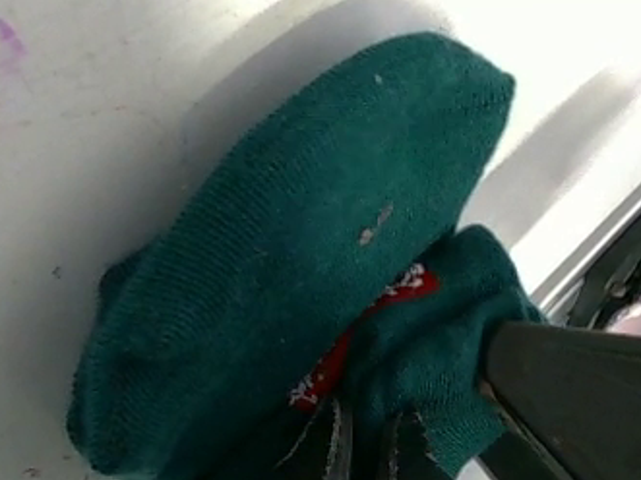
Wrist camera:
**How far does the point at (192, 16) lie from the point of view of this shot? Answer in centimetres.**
9 cm

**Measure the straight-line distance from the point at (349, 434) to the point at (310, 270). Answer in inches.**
1 in

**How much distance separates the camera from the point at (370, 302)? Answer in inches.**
5 in

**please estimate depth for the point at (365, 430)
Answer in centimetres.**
12 cm

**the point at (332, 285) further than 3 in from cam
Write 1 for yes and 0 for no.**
1

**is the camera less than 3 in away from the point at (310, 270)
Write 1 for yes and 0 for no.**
0

